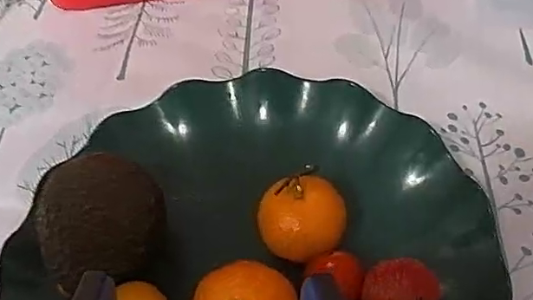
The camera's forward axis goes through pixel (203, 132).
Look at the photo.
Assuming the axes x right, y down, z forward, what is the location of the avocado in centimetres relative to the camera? [-4.8, 2.6, 22.7]
